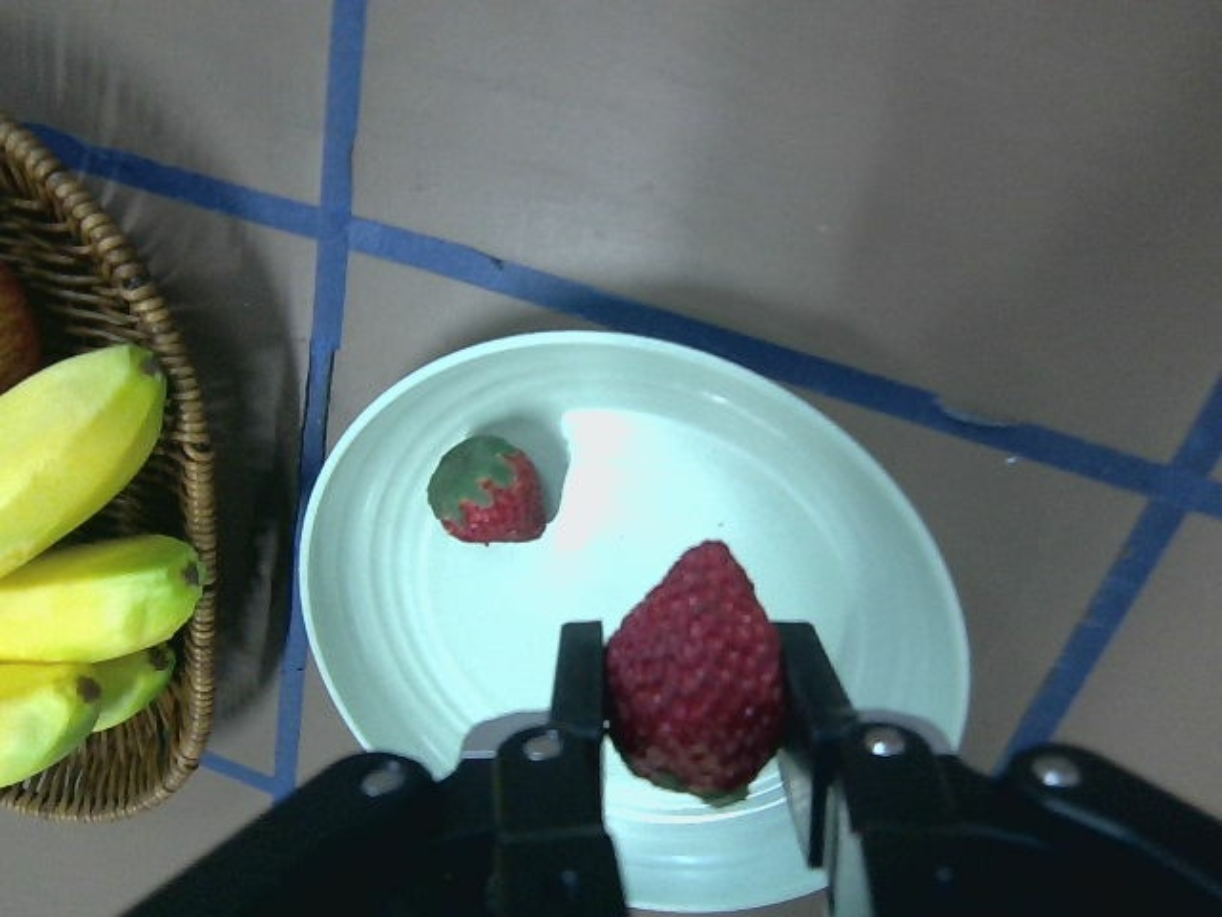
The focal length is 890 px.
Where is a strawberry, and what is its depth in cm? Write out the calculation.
Position in the image: (694, 654)
Edges: (685, 552), (703, 798)
Size in pixels = sqrt((703 - 685)^2 + (798 - 552)^2) = 247 px
True size ≈ 3.8 cm
Distance from the camera = focal length * true size / size in pixels = 890 * 3.8 / 247 = 13.7 cm
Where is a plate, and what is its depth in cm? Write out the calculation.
Position in the image: (663, 447)
Edges: (300, 567), (923, 526)
Size in pixels = sqrt((923 - 300)^2 + (567 - 526)^2) = 624 px
True size ≈ 18.0 cm
Distance from the camera = focal length * true size / size in pixels = 890 * 18.0 / 624 = 25.7 cm
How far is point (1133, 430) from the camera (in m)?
0.22
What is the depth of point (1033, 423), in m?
0.23
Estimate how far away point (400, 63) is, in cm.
23.4
